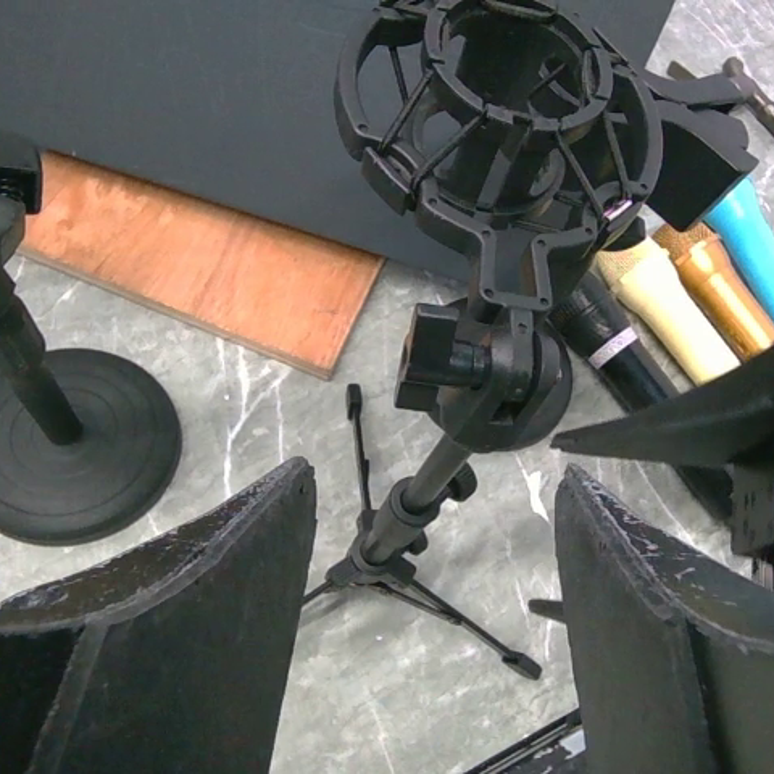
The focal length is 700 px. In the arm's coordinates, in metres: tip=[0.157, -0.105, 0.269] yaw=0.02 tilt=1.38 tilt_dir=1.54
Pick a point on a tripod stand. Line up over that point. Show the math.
Tripod stand: at (524, 186)
Going straight down, the gripper lands at: (313, 640)
Error right in the picture ≈ 0.021 m
Error up in the picture ≈ 0.084 m
Picture right, in the arm's axes = (cos(yaw), sin(yaw)) = (cos(0.02), sin(0.02)) = (1.000, 0.020)
Picture up, in the arm's axes = (-sin(yaw), cos(yaw)) = (-0.020, 1.000)
Move = error right · picture right + error up · picture up = 0.021 · (1.000, 0.020) + 0.084 · (-0.020, 1.000) = (0.019, 0.084) m
Target = tip + move = (0.157, -0.105) + (0.019, 0.084) = (0.176, -0.021) m
Distance to move = √(0.019² + 0.084²) = 0.086 m
Lined up to begin with (within 0.02 m)? 0.086 ≥ 0.02, so no
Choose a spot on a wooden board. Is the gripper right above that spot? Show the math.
Wooden board: at (263, 282)
Going straight down, the gripper lands at: (313, 640)
Error right in the picture ≈ -0.057 m
Error up in the picture ≈ 0.208 m
Picture right, in the arm's axes = (cos(yaw), sin(yaw)) = (cos(0.02), sin(0.02)) = (1.000, 0.020)
Picture up, in the arm's axes = (-sin(yaw), cos(yaw)) = (-0.020, 1.000)
Move = error right · picture right + error up · picture up = -0.057 · (1.000, 0.020) + 0.208 · (-0.020, 1.000) = (-0.061, 0.207) m
Target = tip + move = (0.157, -0.105) + (-0.061, 0.207) = (0.096, 0.102) m
Distance to move = √((-0.061)² + 0.207²) = 0.216 m
Lined up (within 0.02 m)? 0.216 ≥ 0.02, so no
